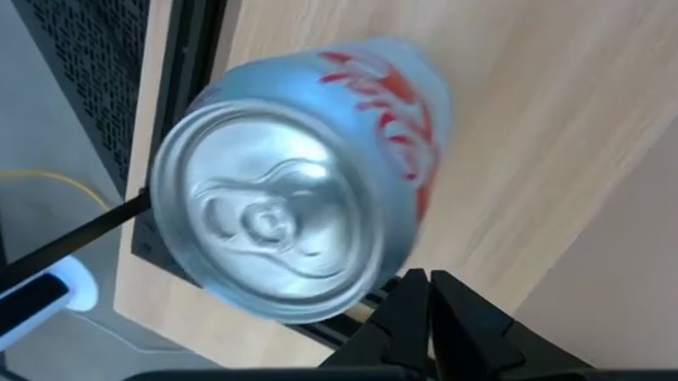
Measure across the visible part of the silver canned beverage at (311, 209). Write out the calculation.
Physical size ≈ 6.7 cm
Edges: (284, 57), (331, 314)
Size in the image = √((331 − 284)² + (314 − 57)²) = 261 px
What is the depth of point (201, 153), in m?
0.100
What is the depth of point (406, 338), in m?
0.068
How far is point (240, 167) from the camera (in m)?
0.099
